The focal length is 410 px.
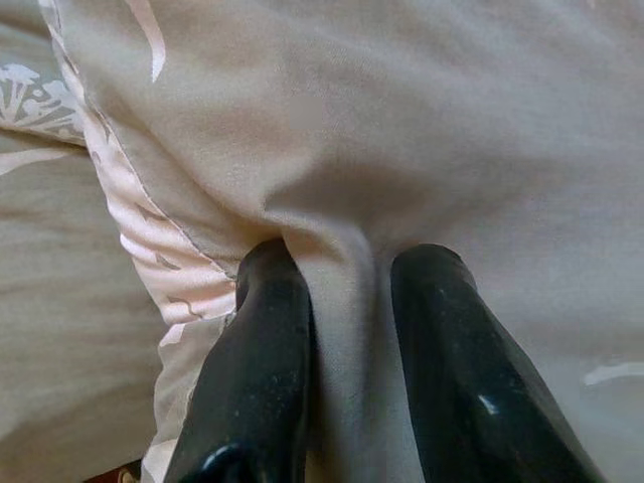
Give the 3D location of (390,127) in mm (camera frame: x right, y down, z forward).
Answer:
(14, -24, 85)

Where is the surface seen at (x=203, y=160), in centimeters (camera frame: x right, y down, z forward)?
(-2.4, -1.6, 8.3)

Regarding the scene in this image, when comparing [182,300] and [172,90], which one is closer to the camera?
[172,90]

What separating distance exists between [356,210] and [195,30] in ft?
0.158

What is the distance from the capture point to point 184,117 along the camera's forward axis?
8.2 centimetres

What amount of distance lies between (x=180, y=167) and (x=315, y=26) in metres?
0.041

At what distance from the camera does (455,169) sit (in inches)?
3.75

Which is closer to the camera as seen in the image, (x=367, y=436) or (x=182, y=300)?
(x=367, y=436)

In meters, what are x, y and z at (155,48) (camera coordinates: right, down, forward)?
(-0.036, -0.041, 0.086)

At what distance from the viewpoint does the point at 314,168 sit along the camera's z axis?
79 millimetres

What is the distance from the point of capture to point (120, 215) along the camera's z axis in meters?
0.119

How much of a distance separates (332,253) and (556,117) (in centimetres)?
7.7

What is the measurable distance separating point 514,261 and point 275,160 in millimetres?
71

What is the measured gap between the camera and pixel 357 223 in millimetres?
86

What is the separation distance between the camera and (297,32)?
0.260 feet

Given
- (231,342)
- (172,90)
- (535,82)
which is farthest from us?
(535,82)

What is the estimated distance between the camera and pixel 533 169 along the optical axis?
0.106 meters

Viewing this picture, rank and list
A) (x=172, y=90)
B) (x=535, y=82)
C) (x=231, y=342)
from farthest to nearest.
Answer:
(x=535, y=82), (x=172, y=90), (x=231, y=342)

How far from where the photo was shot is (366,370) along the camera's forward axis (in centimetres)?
7.8

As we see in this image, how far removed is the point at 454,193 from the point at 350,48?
0.134ft

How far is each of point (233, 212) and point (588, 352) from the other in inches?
4.09

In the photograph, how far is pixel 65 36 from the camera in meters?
0.097

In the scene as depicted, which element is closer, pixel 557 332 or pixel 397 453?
pixel 397 453
